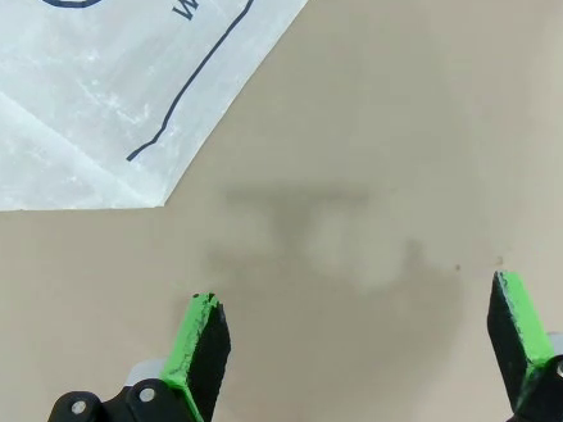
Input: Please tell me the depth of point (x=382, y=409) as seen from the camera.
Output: Approx. 251 millimetres.
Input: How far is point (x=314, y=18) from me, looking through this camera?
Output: Approx. 275 millimetres.
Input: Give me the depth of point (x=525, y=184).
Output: Approx. 259 millimetres.
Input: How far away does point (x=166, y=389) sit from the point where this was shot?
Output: Approx. 97 millimetres.
